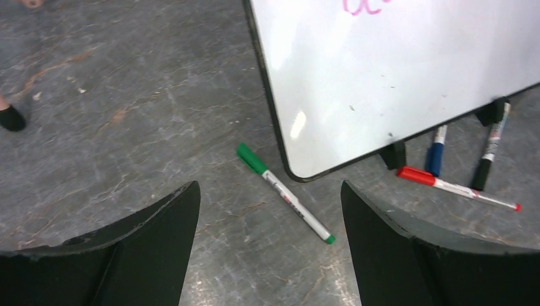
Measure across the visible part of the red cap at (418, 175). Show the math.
Physical span ≈ 4.2 cm
Edge pixels: (398, 170), (435, 180)
Span in the image = sqrt((435 - 398)^2 + (180 - 170)^2) = 38 px
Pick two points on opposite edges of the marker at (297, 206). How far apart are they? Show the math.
Physical span ≈ 14.0 cm
Edge pixels: (238, 147), (333, 242)
Span in the image = sqrt((333 - 238)^2 + (242 - 147)^2) = 134 px
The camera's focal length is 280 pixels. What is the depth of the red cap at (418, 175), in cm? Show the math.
Depth = focal length * physical span / span in the image = 280 * 4.2 / 38 = 30.9 cm
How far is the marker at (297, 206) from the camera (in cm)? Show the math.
Depth = focal length * physical span / span in the image = 280 * 14.0 / 134 = 29.3 cm
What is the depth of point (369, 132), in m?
0.288
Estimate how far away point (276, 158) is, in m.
0.311
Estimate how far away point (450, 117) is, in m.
0.318
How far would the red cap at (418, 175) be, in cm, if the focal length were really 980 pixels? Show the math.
Depth = focal length * physical span / span in the image = 980 * 4.2 / 38 = 108.3 cm
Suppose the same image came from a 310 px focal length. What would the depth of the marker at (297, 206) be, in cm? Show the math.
Depth = focal length * physical span / span in the image = 310 * 14.0 / 134 = 32.4 cm
